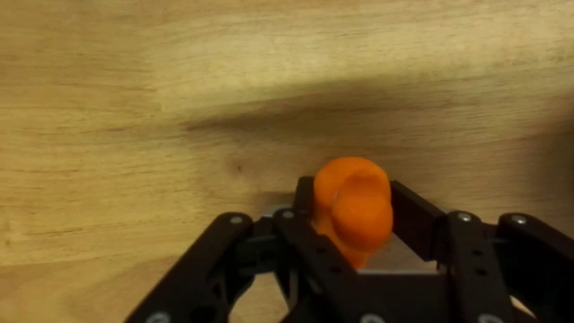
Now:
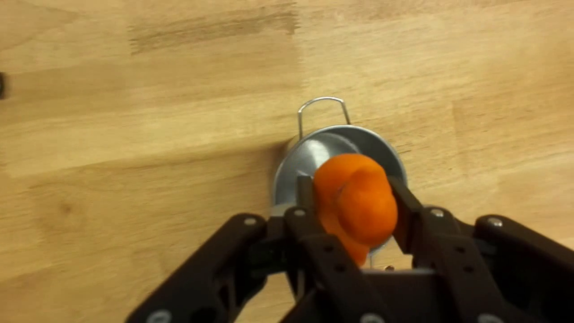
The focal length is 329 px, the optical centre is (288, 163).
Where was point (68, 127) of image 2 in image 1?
[246, 31]
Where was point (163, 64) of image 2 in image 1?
out of view
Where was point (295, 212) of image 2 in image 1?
on the gripper
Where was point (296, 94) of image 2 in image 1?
out of view
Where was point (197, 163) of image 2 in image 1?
[451, 109]
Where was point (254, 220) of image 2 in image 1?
on the gripper
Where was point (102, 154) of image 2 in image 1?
[295, 82]
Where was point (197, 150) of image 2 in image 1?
[456, 84]
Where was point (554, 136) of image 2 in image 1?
out of view
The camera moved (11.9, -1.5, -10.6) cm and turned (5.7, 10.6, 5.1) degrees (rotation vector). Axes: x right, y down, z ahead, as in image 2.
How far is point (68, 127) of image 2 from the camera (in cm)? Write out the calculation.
In image 1: (246, 31)
Lens distortion: small
Without the rotation = (246, 31) rotated by (-5.7, -10.6, -5.1) degrees = (174, 70)
Disparity in x = 174 - 68 = 106 px
Pixels from centre = 174 - 288 = -114 px
Depth = (focal length * move right - pixels from centre * move ahead) / disparity = (329 * 11.9 - (-114) * (-10.6)) / 106 = (3915.1 - 1208.4) / 106 = 2706.7 / 106 = 25.5 cm
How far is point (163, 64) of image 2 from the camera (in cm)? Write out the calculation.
In image 1: out of view, so can't triangulate
Depth ≈ 26.1 cm
